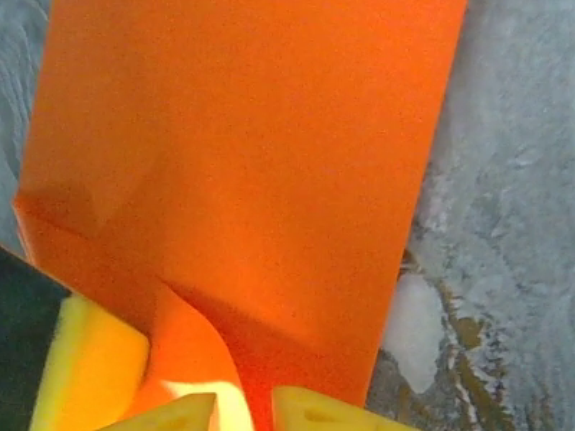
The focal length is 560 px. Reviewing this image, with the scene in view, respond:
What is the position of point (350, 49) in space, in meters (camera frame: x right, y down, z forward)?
(0.012, -0.031, 0.106)

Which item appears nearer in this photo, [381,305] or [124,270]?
[381,305]

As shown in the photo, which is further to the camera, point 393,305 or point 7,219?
point 7,219

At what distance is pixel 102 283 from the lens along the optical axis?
0.427ft

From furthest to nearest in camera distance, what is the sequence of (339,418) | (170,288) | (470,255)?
(170,288), (470,255), (339,418)

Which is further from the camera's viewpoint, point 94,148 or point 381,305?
point 94,148

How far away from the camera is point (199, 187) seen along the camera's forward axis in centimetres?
12.0

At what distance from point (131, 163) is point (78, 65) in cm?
2.9

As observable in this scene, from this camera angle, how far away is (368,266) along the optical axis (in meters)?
0.11

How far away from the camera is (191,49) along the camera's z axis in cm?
11.9

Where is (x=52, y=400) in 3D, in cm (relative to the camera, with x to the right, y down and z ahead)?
(-3.9, 3.1, 9.2)

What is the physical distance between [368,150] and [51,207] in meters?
0.08

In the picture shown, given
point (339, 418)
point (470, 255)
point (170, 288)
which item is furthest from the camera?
point (170, 288)

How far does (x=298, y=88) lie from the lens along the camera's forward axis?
11.0cm

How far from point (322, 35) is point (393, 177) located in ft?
0.10

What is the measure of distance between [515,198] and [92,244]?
0.302 ft

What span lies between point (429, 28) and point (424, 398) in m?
0.07

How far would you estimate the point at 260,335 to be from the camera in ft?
0.38

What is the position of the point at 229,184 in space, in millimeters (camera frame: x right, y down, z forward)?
(-12, -7, 117)

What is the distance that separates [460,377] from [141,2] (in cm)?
10.2

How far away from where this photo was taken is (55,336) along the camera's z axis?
0.299 ft

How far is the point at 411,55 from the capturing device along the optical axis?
103mm

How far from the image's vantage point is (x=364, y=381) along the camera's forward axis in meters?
0.11
